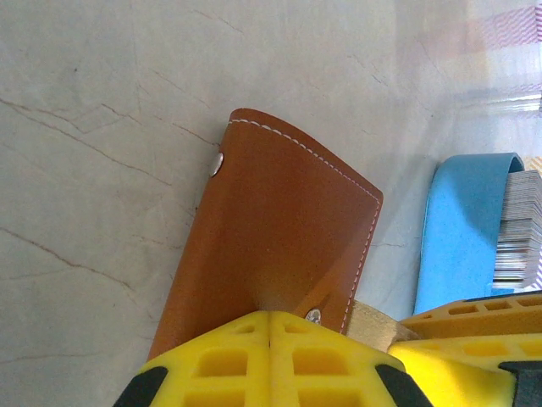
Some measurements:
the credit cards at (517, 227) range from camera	186 mm
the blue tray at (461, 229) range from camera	201 mm
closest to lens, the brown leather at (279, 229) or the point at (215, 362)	the point at (215, 362)
